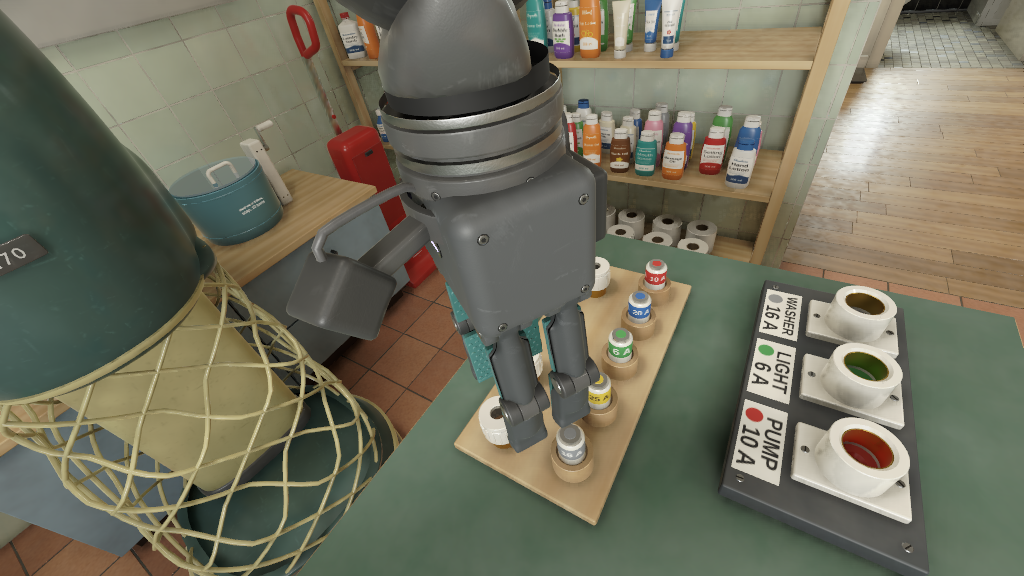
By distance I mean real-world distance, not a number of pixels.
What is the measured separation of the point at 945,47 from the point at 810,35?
341.8 centimetres

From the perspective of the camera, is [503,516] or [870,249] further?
[870,249]

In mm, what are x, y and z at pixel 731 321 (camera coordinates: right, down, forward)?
(239, 36, 445)

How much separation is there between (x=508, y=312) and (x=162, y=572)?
1.60 metres

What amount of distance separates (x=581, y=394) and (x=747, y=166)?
1.24 meters

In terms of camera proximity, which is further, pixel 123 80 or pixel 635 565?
pixel 123 80

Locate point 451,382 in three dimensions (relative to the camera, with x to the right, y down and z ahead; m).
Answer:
(-0.065, 0.102, 0.439)

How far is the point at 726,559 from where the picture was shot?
0.956 feet

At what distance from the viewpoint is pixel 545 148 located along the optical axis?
0.14m

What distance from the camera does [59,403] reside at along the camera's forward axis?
0.83 metres

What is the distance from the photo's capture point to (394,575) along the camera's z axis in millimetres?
314

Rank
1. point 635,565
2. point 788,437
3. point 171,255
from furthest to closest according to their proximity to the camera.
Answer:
point 171,255
point 788,437
point 635,565

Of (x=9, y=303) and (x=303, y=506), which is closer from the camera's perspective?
(x=9, y=303)

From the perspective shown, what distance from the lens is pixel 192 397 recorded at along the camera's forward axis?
2.961 ft

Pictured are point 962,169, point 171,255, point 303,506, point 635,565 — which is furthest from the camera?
point 962,169

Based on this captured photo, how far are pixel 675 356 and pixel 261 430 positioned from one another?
42.72 inches

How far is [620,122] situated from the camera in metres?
1.61

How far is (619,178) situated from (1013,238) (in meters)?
1.62

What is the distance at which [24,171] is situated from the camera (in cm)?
44.8

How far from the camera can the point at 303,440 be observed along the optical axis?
3.739 feet

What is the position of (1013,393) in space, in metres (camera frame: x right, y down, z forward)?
(0.426, 0.090, 0.347)

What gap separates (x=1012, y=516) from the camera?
286 millimetres

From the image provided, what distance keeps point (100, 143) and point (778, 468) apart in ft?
2.78
